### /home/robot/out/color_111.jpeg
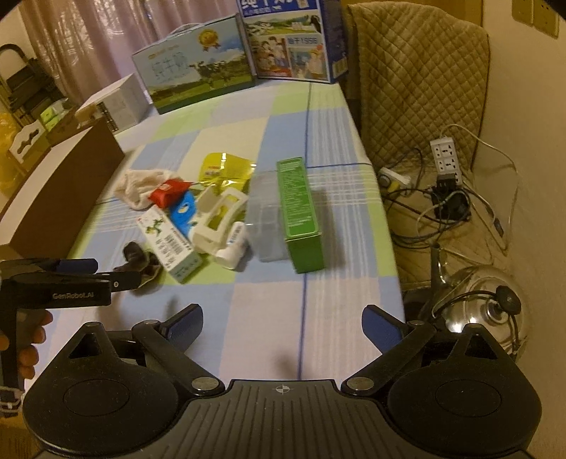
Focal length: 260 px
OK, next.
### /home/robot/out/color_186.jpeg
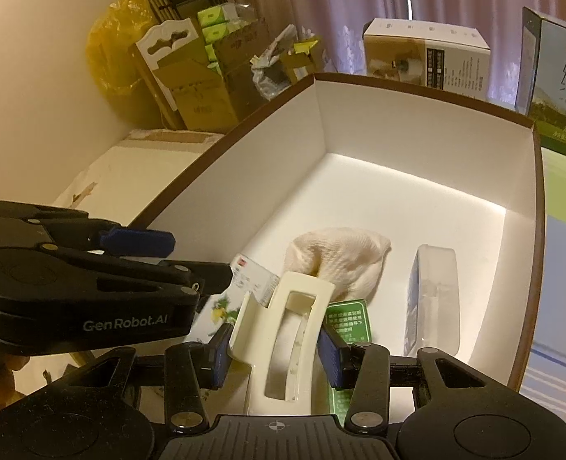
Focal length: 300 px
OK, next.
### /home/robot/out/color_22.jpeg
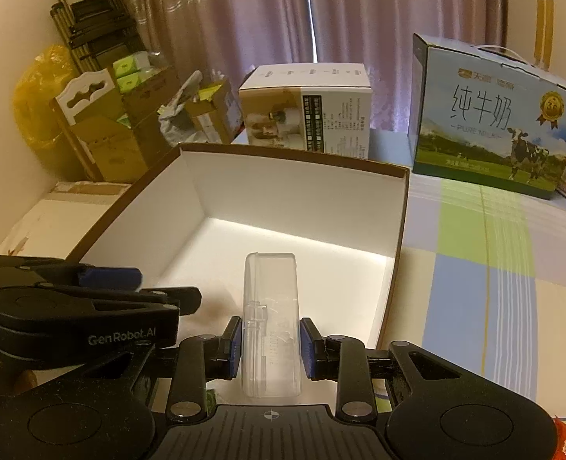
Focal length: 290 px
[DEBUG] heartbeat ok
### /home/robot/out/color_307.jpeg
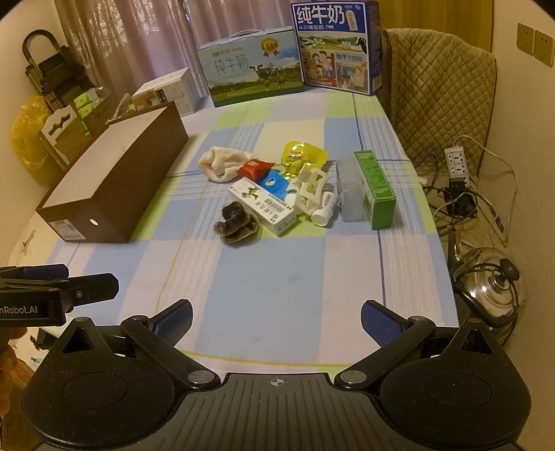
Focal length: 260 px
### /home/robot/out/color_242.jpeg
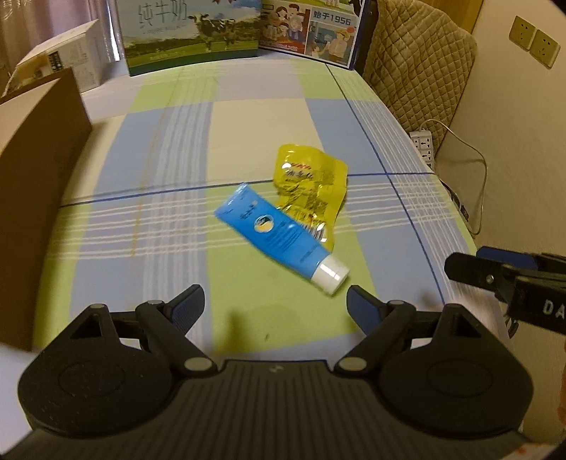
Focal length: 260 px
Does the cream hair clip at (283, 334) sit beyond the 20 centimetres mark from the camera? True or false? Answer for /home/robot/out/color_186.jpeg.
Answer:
False
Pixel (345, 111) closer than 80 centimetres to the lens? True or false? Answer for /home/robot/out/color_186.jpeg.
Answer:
True
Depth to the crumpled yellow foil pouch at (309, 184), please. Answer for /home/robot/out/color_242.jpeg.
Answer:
25.9 centimetres
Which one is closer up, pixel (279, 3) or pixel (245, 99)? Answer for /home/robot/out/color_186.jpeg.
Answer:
Pixel (245, 99)
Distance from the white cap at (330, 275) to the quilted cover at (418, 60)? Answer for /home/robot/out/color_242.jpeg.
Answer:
68.6 centimetres
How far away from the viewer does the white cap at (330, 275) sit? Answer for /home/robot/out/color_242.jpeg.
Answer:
20.4 centimetres
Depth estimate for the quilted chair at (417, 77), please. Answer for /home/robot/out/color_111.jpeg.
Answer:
53.7 centimetres
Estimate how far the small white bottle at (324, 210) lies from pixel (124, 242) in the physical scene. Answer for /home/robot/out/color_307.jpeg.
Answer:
35.9 centimetres
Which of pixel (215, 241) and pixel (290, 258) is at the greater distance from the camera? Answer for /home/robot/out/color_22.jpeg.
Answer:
Pixel (215, 241)
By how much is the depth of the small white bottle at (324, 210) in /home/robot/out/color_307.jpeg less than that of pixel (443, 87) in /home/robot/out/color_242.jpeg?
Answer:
26.5 centimetres
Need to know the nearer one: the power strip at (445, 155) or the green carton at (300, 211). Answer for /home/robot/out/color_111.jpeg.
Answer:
The green carton
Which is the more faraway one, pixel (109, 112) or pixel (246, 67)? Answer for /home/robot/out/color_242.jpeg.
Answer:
Pixel (246, 67)
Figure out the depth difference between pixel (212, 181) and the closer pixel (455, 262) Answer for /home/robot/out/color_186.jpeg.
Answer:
5.8 centimetres
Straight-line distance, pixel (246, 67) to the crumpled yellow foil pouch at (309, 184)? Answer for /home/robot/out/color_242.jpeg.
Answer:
33.4 centimetres
